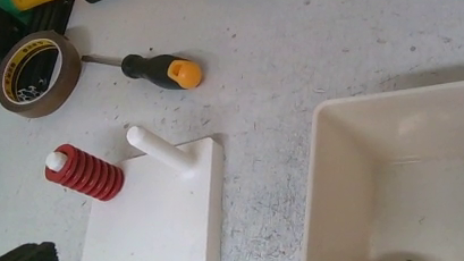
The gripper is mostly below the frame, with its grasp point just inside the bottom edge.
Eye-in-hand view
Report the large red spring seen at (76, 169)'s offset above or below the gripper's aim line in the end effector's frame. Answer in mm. It's 112 mm down.
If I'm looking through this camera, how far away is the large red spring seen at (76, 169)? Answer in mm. I'd say 320 mm.
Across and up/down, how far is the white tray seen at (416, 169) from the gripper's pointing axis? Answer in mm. You'd move 92 mm right and 73 mm down.
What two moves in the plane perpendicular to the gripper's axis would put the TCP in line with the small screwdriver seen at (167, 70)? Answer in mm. Go 76 mm left and 65 mm down.
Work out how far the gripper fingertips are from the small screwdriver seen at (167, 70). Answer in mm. I'd put it at 288 mm.
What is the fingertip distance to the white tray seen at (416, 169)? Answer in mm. Approximately 184 mm.
